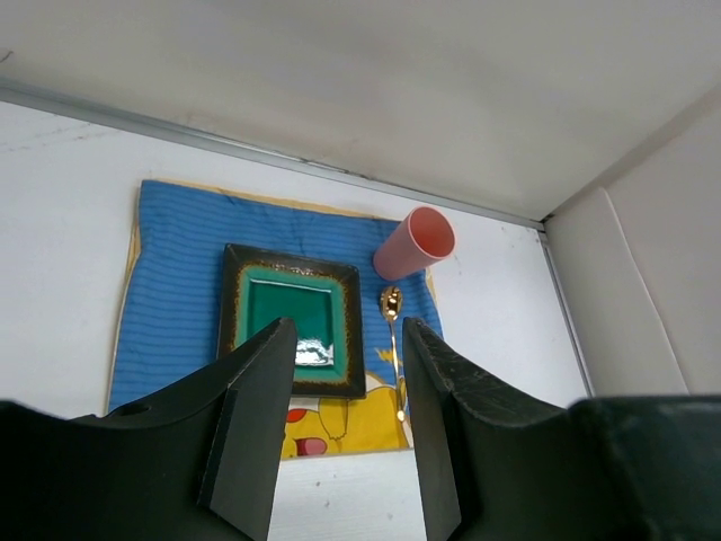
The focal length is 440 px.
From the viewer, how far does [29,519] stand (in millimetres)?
37

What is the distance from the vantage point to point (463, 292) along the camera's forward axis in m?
0.81

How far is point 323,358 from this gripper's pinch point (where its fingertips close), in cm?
47.8

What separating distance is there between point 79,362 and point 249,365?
1.605 feet

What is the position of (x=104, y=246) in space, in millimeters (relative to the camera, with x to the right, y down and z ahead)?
(-327, -38, 551)

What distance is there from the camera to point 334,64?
618mm

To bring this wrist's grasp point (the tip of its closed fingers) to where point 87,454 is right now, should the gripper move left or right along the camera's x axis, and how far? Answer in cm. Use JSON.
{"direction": "left", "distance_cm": 2.2}

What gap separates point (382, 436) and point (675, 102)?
0.76 metres

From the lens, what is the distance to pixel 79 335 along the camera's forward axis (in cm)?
49.6

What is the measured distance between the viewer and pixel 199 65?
593 millimetres

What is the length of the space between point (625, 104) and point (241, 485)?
0.89m

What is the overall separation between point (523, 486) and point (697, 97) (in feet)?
3.19

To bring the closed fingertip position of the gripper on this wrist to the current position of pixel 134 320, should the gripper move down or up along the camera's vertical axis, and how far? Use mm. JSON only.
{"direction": "down", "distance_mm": 36}

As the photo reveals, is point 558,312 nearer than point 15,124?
No

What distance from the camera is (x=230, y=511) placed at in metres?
0.08

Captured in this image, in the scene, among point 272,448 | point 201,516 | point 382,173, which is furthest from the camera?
point 382,173

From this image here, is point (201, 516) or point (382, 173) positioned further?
point (382, 173)

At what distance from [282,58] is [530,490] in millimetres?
653

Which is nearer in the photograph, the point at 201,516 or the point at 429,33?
the point at 201,516

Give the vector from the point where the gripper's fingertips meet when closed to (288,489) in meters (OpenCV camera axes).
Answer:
(-0.085, 0.241, 0.380)

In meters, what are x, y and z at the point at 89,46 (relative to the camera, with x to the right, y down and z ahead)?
(-0.347, -0.291, 0.551)

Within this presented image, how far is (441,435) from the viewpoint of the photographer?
7.8 centimetres

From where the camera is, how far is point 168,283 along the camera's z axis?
0.56 metres

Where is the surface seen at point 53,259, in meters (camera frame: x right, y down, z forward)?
(-0.368, -0.020, 0.517)

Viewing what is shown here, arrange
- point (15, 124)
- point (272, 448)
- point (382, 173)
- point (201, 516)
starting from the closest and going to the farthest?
point (201, 516) < point (272, 448) < point (15, 124) < point (382, 173)

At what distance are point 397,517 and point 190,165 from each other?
578 mm

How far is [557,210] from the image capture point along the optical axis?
1.04m
